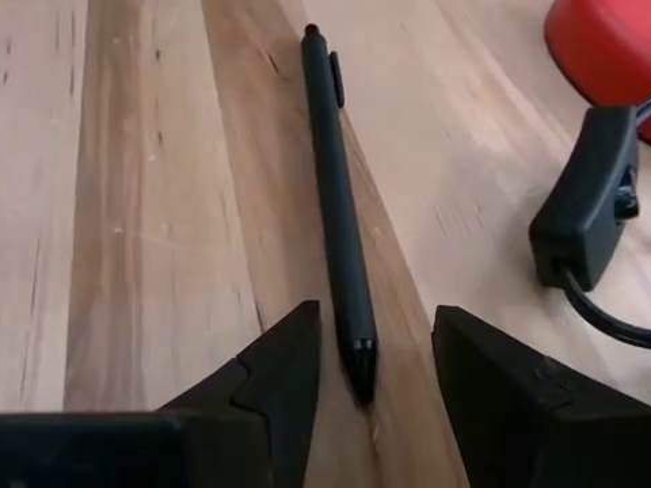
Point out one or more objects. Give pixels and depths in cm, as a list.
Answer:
- thin black pen (339, 204): 12.6 cm

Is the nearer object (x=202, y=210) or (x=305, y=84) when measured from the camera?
(x=202, y=210)

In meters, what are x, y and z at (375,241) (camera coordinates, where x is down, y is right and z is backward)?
(-0.001, 0.015, -0.129)

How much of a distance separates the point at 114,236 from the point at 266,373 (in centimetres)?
7.4

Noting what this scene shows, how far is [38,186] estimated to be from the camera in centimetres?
12.6

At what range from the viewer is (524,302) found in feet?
0.406

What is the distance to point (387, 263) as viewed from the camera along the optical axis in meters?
0.126

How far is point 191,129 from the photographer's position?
144 mm

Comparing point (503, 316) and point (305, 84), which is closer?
point (503, 316)

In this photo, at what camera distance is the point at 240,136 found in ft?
0.476

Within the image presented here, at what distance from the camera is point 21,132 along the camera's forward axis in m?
0.136

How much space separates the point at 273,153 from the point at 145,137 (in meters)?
0.040

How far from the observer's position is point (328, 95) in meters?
0.150

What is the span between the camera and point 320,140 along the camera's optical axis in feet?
0.456

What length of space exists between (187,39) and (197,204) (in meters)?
0.078

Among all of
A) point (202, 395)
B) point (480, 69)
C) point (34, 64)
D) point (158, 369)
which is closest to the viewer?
point (202, 395)

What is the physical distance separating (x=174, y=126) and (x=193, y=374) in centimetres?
8.1

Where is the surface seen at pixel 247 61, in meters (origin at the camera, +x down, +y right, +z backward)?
(-0.068, -0.029, -0.165)
